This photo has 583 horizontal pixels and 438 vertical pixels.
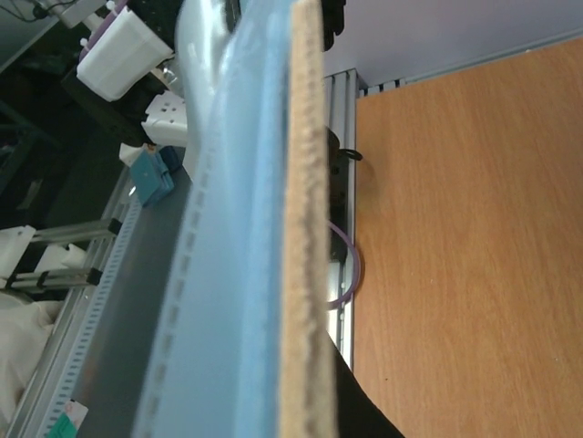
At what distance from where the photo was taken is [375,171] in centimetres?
55.7

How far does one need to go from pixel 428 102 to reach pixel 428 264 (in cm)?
28.7

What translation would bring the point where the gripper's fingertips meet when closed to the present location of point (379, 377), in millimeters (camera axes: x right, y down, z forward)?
(101, 147, 307)

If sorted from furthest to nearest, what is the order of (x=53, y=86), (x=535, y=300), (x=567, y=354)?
(x=53, y=86) → (x=535, y=300) → (x=567, y=354)

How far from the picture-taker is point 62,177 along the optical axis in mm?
3009

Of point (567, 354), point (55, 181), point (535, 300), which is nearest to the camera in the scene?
point (567, 354)

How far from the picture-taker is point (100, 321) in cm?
64.1

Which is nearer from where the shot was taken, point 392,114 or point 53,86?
point 392,114

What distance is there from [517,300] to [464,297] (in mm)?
53

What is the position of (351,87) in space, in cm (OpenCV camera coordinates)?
(12.0, -24.9, 68.9)

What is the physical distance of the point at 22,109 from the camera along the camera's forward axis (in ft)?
11.737

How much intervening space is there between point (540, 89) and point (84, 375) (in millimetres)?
834

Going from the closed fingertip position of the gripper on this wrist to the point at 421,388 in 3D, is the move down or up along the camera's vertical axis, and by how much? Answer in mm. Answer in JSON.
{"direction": "down", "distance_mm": 149}

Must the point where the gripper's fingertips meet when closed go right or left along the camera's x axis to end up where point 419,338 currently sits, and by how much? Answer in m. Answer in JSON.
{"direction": "right", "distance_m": 0.148}

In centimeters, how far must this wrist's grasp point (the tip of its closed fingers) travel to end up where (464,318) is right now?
36.7

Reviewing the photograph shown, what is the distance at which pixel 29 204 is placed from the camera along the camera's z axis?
3022mm

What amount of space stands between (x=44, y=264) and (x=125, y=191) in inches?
9.70

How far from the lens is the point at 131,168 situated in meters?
0.775

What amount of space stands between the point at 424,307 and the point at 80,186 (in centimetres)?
298.3

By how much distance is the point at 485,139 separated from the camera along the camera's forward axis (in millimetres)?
503

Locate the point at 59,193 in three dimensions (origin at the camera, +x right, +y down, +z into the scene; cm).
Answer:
(-186.4, -18.3, 288.6)

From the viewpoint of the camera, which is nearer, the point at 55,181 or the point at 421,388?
the point at 421,388

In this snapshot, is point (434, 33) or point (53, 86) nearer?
point (434, 33)

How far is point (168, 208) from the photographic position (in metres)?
0.725

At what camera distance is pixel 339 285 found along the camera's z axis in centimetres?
48.1

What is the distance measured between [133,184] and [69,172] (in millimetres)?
2665

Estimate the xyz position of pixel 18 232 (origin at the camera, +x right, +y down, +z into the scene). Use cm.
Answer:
(-65.3, 3.8, 85.6)
